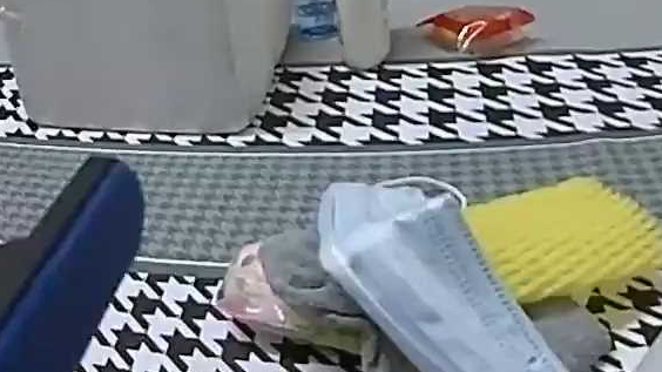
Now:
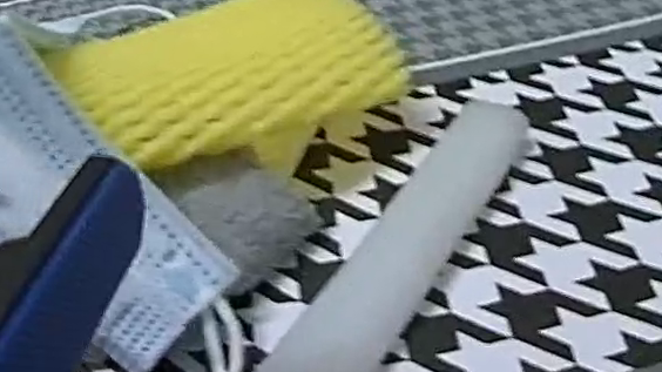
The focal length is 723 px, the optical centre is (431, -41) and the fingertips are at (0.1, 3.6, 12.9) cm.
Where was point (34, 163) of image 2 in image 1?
[454, 295]
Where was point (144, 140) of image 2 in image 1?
[521, 284]
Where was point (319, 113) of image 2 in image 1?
[621, 275]
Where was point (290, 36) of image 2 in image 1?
[603, 221]
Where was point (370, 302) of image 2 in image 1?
out of view
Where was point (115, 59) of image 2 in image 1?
[487, 225]
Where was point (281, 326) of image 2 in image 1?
out of view
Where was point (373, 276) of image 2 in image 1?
out of view
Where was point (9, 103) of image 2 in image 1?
[443, 253]
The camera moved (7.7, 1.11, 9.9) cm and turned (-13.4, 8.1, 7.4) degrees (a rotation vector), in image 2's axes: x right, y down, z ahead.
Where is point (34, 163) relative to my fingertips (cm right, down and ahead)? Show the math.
Same point in image 1: (454, 295)
Lens distortion: too large to triangulate
Depth ≈ 14.1 cm
Right of the camera ≈ -9.0 cm
Down from the camera ≈ 4.6 cm
Offset = (right, down, depth) - fingertips = (-9.0, 4.6, 14.1) - (0.1, 3.6, 12.9) = (-9.1, 1.0, 1.2) cm
Would the fingertips close on that exact spot? no
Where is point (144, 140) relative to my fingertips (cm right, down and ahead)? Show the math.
Same point in image 1: (521, 284)
Lens distortion: too large to triangulate
Depth ≈ 16.2 cm
Right of the camera ≈ -7.0 cm
Down from the camera ≈ 4.4 cm
Offset = (right, down, depth) - fingertips = (-7.0, 4.4, 16.2) - (0.1, 3.6, 12.9) = (-7.1, 0.8, 3.3) cm
Would the fingertips close on that exact spot? no
